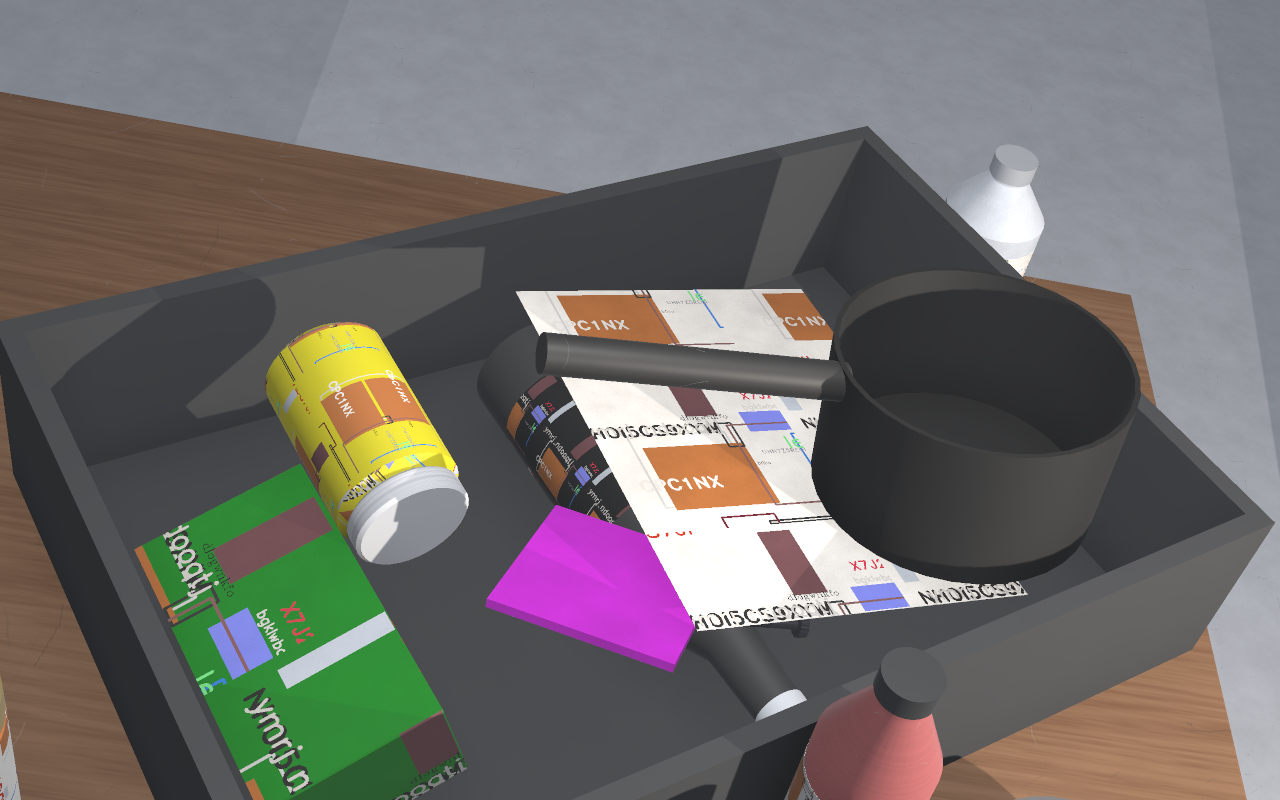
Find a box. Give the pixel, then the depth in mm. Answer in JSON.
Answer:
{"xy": [298, 651], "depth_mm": 820}

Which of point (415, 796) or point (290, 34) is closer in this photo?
point (415, 796)

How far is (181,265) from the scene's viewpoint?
1125 mm

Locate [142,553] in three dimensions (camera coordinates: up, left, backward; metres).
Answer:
(-0.080, 0.259, -0.864)

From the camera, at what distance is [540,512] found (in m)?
1.017

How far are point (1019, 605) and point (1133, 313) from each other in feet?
1.112

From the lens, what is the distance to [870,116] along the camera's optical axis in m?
2.854

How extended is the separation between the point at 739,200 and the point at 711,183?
0.116 feet

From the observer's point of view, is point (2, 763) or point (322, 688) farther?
point (322, 688)

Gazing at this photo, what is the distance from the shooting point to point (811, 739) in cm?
77.7

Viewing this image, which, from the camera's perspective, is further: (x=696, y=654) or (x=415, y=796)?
(x=696, y=654)

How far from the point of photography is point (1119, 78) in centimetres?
309.1

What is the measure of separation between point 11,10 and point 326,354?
204.3 cm

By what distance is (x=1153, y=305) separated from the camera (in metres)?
2.605

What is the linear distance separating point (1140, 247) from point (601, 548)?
2024mm

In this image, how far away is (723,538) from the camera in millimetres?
904

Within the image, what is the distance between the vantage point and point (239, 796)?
71.4 centimetres

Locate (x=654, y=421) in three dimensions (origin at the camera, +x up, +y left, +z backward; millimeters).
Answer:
(-13, -9, -974)
